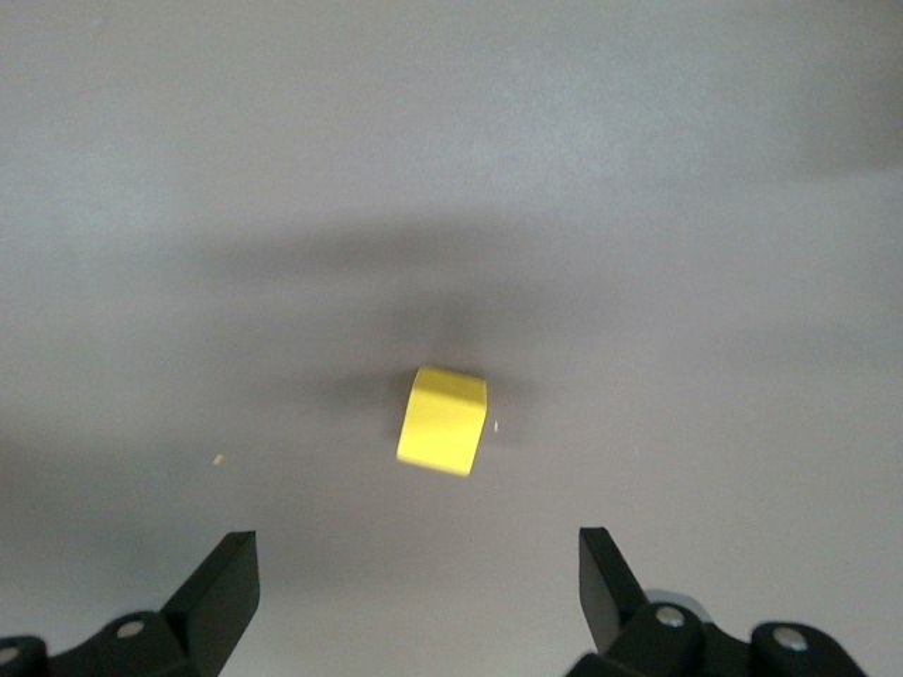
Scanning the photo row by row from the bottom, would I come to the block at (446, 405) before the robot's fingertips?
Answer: no
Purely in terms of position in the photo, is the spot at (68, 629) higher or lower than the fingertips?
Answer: lower
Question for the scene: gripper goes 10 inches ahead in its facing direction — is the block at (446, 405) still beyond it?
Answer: no
